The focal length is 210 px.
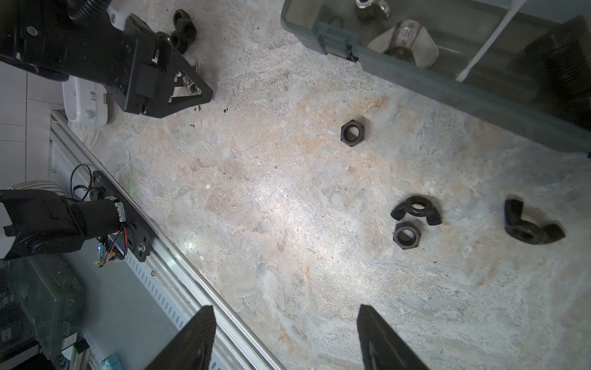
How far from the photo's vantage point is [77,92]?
333 millimetres

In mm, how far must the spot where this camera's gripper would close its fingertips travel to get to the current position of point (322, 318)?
184

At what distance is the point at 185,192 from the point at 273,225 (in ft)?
0.535

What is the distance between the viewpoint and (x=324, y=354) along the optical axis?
0.841 ft

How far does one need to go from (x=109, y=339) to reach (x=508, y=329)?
2.513 feet

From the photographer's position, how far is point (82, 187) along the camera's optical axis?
42.0 centimetres

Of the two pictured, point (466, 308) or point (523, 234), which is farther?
point (466, 308)

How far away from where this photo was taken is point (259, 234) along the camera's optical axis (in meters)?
0.274

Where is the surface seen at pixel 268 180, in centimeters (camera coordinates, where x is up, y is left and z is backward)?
(2.1, 2.2, -25.7)

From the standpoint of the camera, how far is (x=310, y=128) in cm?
22.4

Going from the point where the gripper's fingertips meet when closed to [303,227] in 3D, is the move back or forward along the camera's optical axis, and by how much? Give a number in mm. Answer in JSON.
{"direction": "forward", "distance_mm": 151}

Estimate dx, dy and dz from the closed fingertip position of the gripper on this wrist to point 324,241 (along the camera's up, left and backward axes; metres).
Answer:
(0.005, -0.045, -0.141)

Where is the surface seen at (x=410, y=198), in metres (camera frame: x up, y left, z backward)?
(0.000, -0.112, -0.185)

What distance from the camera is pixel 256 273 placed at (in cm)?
28.6

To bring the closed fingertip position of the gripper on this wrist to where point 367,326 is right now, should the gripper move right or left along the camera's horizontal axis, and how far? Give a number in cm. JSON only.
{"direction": "right", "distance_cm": 3.3}

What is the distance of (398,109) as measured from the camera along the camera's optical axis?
0.186 m

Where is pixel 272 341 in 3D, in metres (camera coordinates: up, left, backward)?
(-0.188, 0.019, -0.291)

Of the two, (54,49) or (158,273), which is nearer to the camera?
(54,49)

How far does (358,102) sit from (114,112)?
434mm

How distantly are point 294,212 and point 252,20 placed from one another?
0.212 metres

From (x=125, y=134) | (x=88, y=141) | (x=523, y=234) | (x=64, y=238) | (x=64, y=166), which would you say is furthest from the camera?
(x=64, y=166)

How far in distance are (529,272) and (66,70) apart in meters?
0.418

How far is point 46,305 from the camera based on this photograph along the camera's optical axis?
1.648 ft

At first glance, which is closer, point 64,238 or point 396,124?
point 396,124

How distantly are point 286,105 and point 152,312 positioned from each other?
1.459 feet

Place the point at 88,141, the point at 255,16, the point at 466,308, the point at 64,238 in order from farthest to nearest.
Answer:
the point at 88,141
the point at 64,238
the point at 255,16
the point at 466,308

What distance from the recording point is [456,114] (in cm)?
16.9
